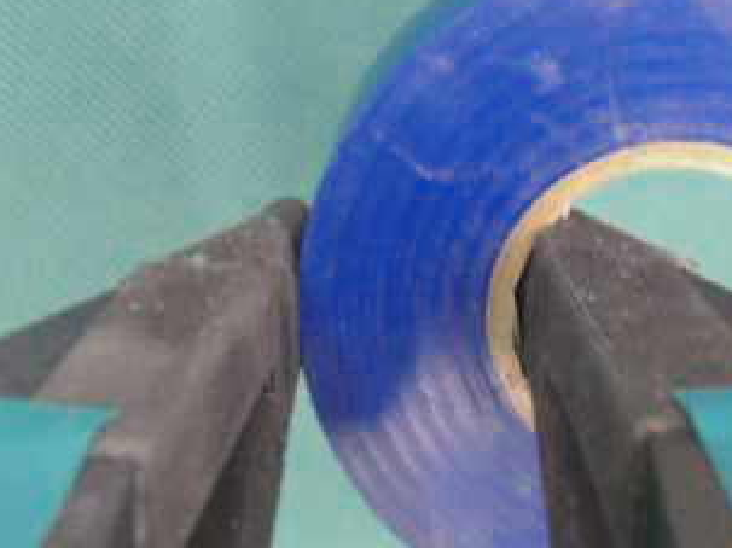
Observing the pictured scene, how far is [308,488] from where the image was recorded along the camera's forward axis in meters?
0.249

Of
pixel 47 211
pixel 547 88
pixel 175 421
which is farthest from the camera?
pixel 47 211

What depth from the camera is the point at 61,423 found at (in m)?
0.090

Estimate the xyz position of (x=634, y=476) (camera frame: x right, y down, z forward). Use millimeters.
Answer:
(16, 12, 93)

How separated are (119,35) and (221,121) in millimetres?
20

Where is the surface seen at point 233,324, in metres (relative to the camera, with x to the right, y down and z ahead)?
(-0.010, 0.004, 0.115)

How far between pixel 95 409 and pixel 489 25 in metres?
0.054

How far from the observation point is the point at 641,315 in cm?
11.5

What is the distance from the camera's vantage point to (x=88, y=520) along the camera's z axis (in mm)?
80

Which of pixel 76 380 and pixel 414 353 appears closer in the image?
pixel 76 380

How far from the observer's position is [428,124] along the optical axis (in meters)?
0.135

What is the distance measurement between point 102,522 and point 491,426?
0.071 m

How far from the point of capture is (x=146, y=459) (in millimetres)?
88

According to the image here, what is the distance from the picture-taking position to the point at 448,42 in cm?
13.1

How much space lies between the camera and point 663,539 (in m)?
0.085

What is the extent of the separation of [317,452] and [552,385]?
0.404 ft

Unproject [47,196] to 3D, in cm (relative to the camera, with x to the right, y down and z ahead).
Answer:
(-4.8, -1.2, 23.4)

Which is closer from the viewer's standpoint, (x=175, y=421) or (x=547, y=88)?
(x=175, y=421)

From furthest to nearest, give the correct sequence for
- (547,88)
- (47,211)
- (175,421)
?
1. (47,211)
2. (547,88)
3. (175,421)

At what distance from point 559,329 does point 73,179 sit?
0.127 m

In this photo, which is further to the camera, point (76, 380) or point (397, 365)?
point (397, 365)

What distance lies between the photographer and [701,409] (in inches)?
3.66

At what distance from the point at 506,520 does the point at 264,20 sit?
3.90 inches
